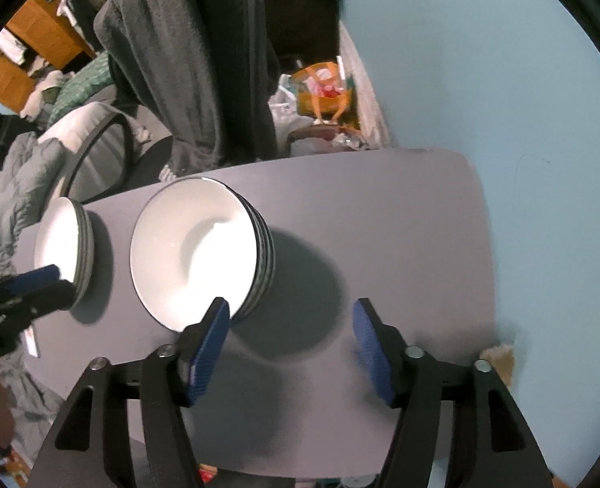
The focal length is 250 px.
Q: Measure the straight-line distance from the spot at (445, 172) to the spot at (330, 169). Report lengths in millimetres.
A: Around 126 millimetres.
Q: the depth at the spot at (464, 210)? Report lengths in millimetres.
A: Around 219 millimetres.
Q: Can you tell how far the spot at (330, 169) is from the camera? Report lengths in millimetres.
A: Around 243 millimetres.
